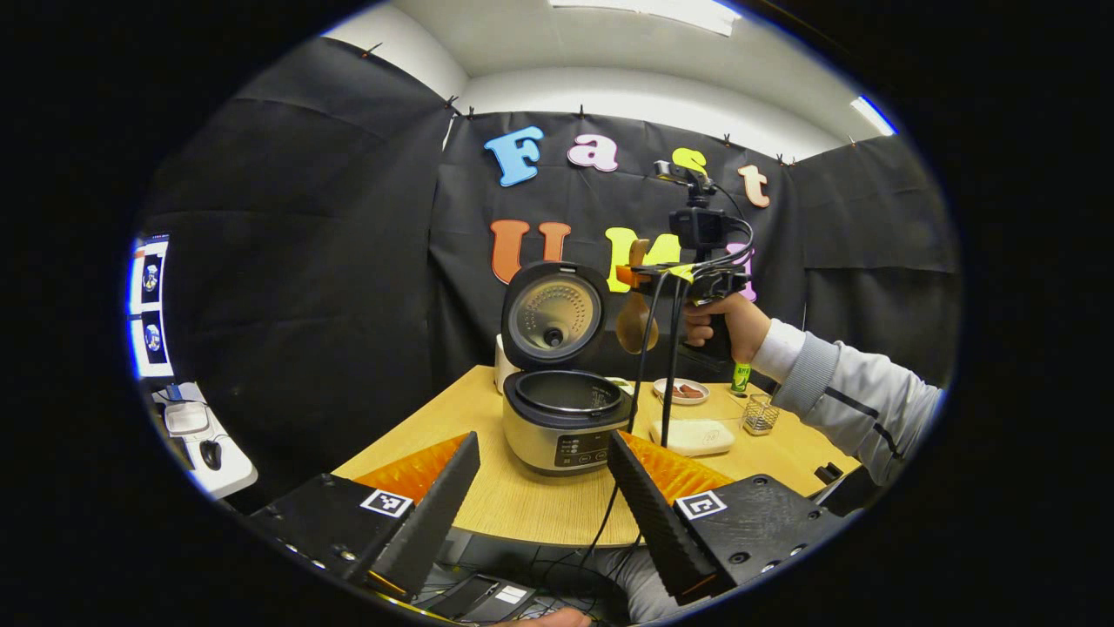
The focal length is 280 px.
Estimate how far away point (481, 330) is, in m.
1.05
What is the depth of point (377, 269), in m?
0.79
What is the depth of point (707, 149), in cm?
96.2
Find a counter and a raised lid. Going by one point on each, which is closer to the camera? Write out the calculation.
Counter: at (487, 496), depth ≈ 32.8 cm
Raised lid: at (553, 316), depth ≈ 57.3 cm
Comparison: 32.8 < 57.3
Answer: counter
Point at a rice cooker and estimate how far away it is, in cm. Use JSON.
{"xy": [562, 418], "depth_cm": 38.9}
